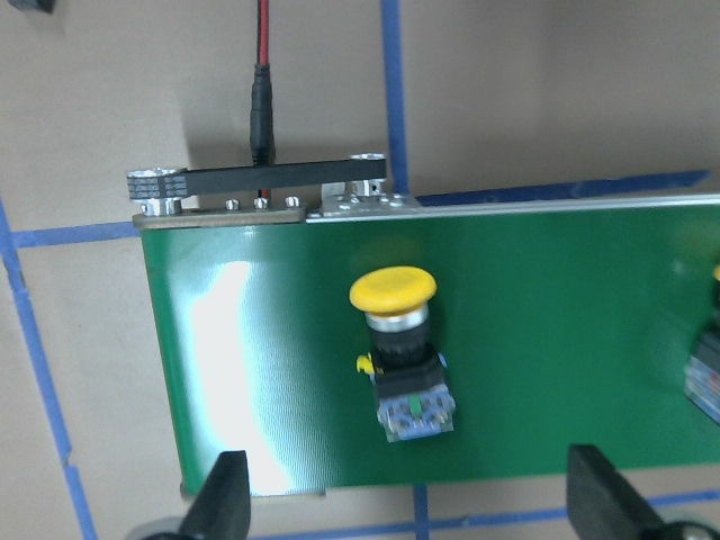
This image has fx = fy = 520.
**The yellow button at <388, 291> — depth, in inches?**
Somewhere near 9.6 in.

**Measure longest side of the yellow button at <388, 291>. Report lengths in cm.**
It's 4.1 cm long.

